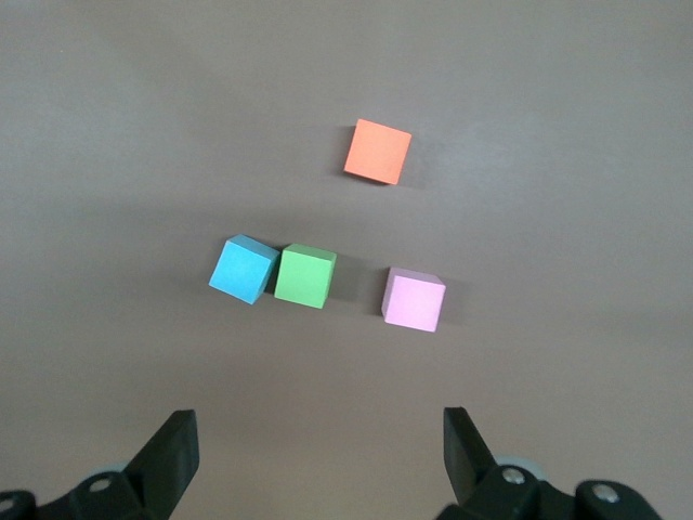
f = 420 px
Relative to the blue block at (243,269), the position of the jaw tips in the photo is lower.
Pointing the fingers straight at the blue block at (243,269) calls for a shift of 11.2 cm to the left and 1.2 cm up.
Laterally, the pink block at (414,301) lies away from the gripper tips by 9.2 cm to the right.
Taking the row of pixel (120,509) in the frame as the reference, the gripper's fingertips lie above it.
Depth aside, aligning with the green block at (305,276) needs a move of 3.7 cm to the left and 0.3 cm up.
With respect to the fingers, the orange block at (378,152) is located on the right.
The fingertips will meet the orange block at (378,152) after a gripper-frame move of 4.7 cm to the right, 14.7 cm up and 32.9 cm forward.
